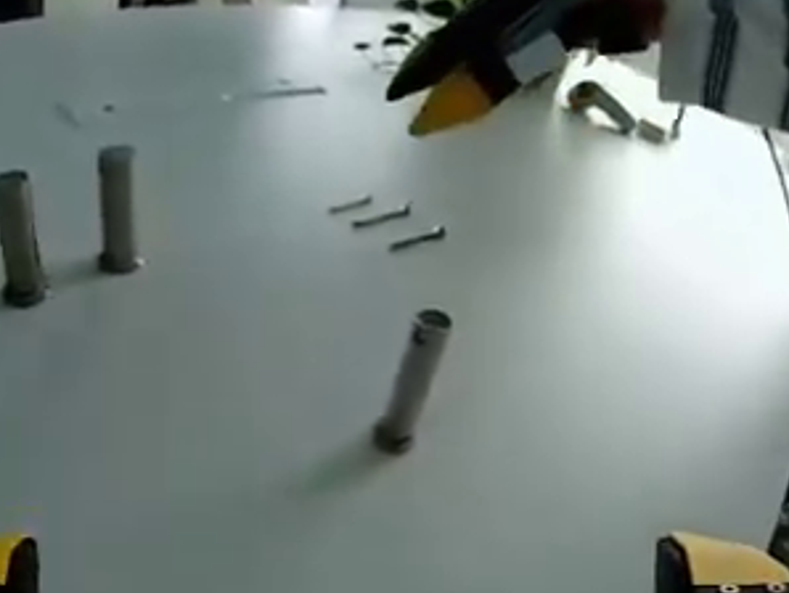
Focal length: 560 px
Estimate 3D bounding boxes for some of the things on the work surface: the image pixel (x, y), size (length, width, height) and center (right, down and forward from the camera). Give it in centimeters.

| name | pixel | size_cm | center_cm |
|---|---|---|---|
| gray metal cylinder | [430, 334] | [1.4, 1.2, 6.4] | [0.7, 3.5, 21.2] |

